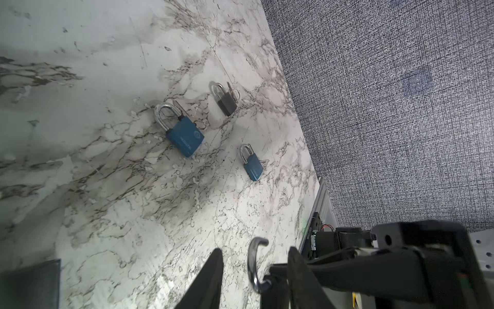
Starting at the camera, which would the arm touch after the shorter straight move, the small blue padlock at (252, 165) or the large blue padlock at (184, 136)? The large blue padlock.
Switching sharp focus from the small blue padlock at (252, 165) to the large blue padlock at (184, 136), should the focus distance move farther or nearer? Nearer.
